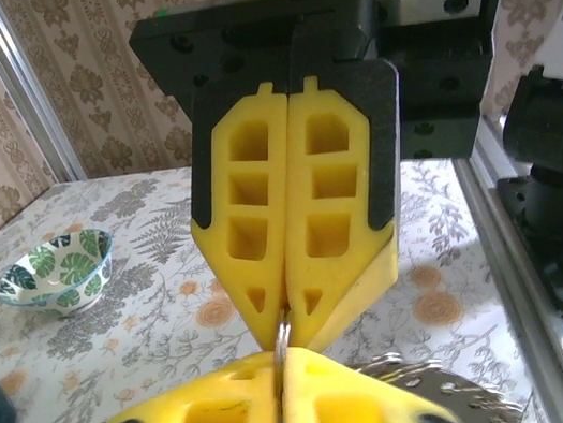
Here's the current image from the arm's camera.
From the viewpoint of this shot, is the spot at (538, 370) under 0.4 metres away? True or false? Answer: True.
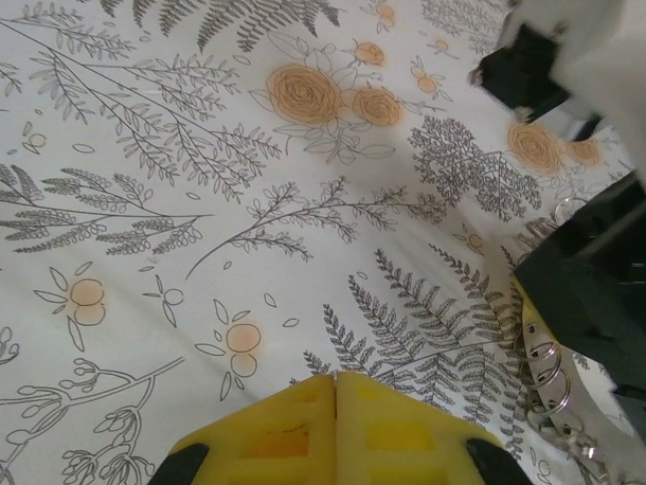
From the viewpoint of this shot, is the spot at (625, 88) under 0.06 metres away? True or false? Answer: False.
